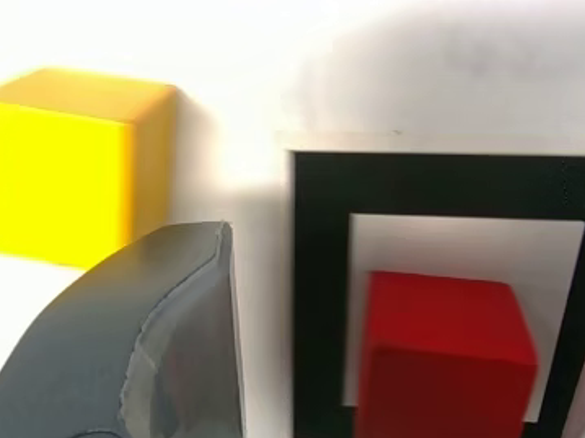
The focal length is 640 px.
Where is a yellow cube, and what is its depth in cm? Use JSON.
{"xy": [74, 144], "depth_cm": 14.6}
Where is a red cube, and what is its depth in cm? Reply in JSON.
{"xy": [447, 375], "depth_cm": 15.8}
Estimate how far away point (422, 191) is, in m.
0.17
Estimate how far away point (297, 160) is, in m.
0.18
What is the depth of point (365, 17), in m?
0.16
